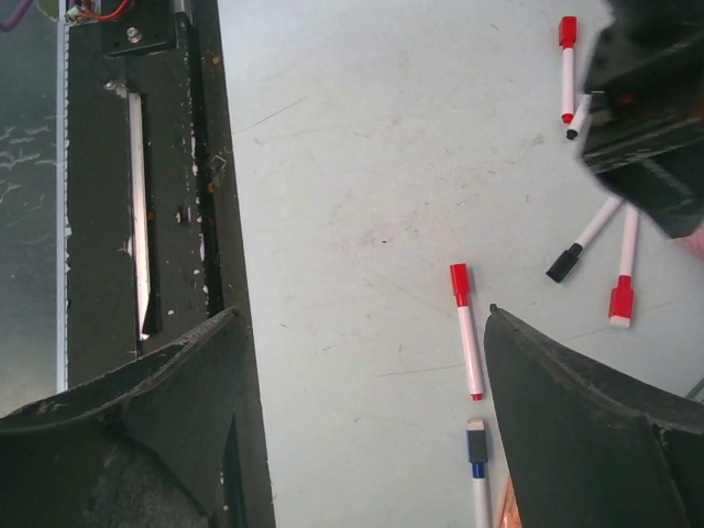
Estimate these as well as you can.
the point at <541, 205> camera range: 15.3in
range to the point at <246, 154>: 16.9in
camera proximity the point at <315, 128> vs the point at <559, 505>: the point at <559, 505>
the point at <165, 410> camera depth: 3.5in
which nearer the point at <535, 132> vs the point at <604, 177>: the point at <604, 177>
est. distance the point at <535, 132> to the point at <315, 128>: 7.6in
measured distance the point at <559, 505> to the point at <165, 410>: 3.1in
